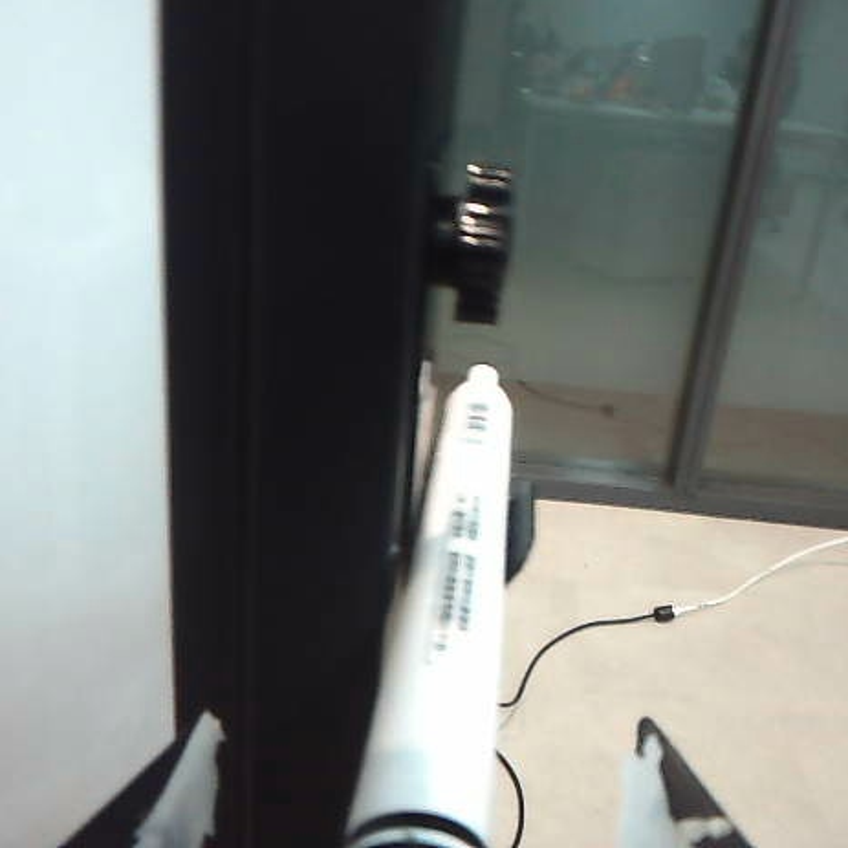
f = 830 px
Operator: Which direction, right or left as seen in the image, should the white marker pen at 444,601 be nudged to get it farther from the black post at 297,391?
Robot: right
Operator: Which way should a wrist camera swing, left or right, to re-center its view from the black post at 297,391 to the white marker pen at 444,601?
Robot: right
